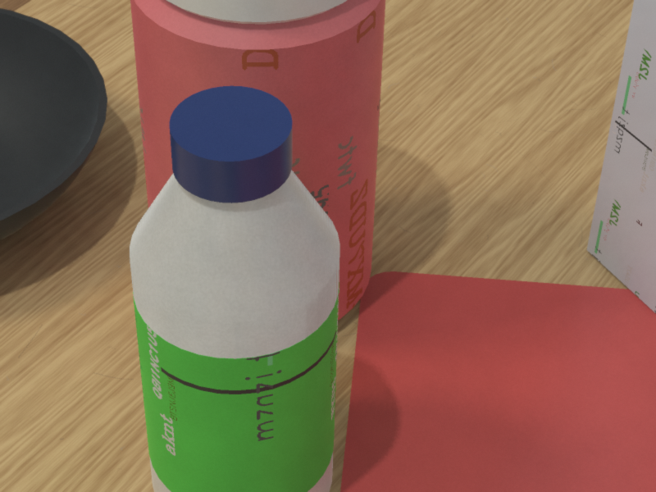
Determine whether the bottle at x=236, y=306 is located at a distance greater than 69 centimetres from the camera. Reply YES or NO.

NO.

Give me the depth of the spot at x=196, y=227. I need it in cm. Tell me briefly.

Roughly 35.9 centimetres from the viewpoint.

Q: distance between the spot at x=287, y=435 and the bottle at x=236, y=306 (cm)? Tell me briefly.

Roughly 5.3 centimetres in a straight line.

